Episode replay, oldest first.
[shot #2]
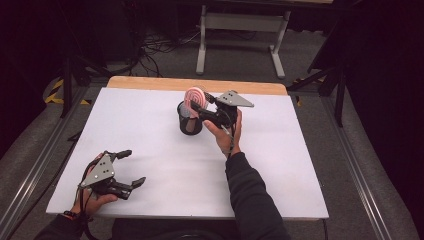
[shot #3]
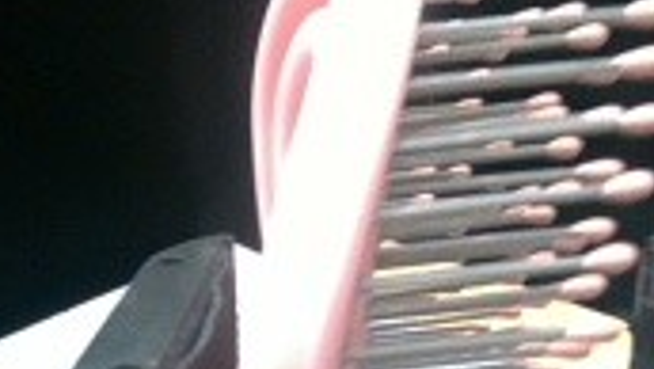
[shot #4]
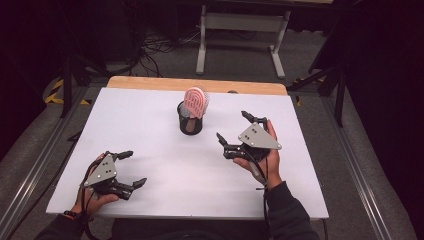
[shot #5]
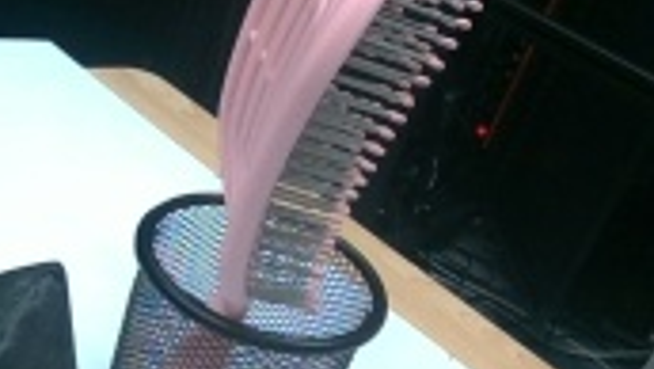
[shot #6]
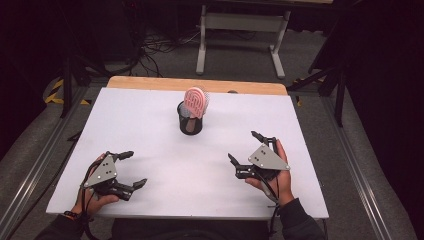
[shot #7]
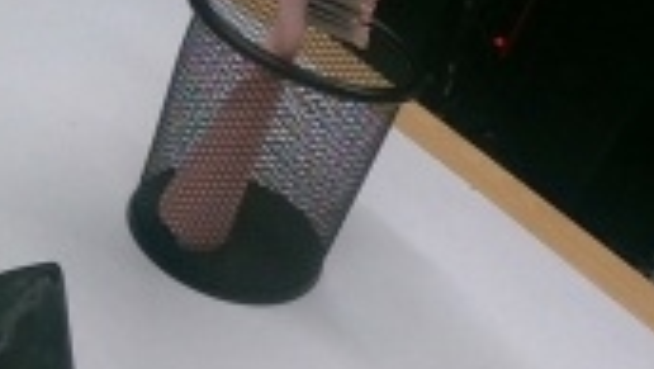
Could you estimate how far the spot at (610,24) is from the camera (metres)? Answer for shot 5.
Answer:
1.80
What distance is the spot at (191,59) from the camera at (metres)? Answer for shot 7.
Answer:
0.29
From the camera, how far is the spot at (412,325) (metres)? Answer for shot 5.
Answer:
0.50
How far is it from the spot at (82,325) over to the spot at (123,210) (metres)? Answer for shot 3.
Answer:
0.78
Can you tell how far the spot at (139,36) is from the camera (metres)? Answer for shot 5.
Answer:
1.56
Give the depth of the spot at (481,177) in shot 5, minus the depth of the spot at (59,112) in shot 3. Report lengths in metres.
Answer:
1.05
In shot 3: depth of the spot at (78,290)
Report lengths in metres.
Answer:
1.22
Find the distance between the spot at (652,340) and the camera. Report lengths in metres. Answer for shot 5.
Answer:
2.02
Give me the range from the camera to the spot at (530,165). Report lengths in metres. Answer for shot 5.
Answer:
2.07
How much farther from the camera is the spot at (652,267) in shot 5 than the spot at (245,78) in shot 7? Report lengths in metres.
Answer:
1.68
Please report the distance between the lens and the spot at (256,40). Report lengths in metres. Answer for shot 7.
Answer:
0.30
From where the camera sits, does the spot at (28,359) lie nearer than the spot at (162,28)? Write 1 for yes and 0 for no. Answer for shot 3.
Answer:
1
